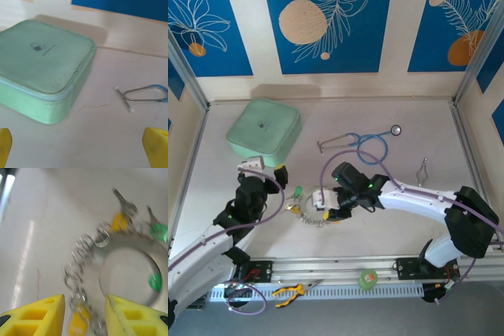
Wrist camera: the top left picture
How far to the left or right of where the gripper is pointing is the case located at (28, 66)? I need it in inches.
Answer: left by 3.6 in
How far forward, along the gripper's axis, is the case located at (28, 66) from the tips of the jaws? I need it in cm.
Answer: 18.1 cm
